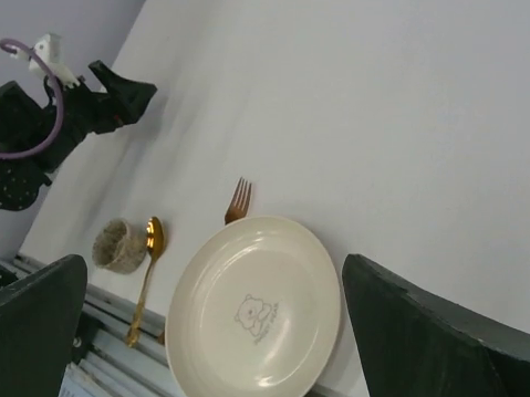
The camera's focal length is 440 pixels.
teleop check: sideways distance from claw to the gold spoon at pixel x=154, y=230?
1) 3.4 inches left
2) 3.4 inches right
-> 1
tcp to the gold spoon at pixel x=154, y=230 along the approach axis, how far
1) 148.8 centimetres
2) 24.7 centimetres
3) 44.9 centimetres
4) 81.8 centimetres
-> 2
